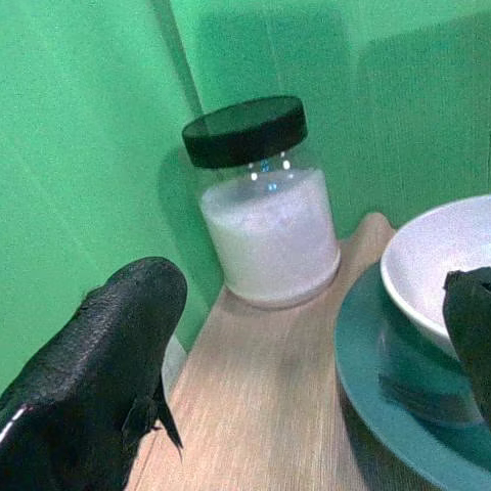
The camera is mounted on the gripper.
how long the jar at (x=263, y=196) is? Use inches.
Probably 6.7 in.

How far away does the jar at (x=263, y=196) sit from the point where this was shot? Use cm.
The depth is 29.8 cm.

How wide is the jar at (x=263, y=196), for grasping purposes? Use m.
About 0.100 m.

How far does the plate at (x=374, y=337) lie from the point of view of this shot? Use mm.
Its depth is about 256 mm.

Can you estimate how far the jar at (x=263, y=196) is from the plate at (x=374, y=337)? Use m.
That's roughly 0.123 m.

